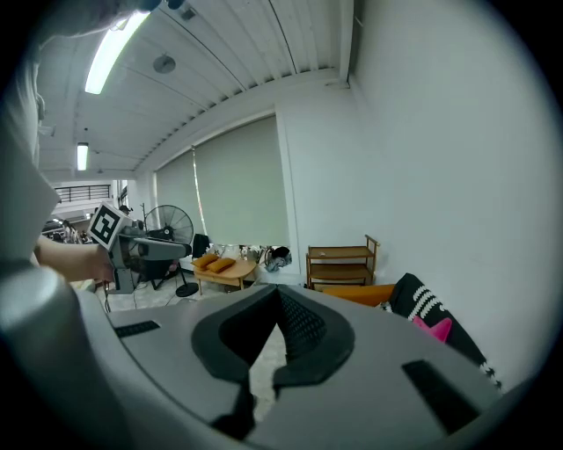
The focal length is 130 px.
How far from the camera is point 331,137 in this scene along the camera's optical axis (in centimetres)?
129.6

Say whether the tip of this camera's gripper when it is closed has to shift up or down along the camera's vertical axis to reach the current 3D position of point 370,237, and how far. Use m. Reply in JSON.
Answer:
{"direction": "down", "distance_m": 0.128}

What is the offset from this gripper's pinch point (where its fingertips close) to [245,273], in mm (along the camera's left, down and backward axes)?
(431, 582, -1380)

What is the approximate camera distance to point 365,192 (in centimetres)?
128.4

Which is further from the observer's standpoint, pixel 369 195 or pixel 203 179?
pixel 203 179

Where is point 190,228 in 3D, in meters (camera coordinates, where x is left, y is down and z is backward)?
(1.317, 0.121, -1.674)

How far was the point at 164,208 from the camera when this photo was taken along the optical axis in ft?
5.153

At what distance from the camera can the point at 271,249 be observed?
1.828 m

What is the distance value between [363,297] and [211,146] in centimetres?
279.8

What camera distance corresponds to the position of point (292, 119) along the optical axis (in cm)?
138.2

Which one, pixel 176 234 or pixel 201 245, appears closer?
pixel 176 234

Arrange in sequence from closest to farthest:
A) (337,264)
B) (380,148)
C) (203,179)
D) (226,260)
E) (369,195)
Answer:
(380,148), (369,195), (337,264), (226,260), (203,179)

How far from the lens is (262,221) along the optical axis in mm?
1846

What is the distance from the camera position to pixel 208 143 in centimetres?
194.2

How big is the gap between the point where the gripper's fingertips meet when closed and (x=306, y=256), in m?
1.241

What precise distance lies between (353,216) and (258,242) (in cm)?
132.5

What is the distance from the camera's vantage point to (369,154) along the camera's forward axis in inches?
47.29

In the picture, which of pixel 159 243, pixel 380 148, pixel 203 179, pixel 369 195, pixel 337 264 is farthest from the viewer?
pixel 203 179

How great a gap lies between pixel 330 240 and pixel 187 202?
8.663 feet

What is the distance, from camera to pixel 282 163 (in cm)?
151.5

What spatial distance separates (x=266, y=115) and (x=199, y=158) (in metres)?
1.429

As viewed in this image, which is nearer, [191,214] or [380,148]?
[380,148]

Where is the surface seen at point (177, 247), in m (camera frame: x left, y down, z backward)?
(0.196, 0.050, -0.207)

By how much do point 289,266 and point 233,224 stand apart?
3.548 feet

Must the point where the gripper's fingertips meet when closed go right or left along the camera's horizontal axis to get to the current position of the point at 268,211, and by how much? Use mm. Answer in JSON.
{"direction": "left", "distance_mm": 183}

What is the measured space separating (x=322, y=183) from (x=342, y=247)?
76.3 centimetres

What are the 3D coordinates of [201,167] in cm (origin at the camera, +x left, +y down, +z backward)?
(145.8, -94.9, -206.4)
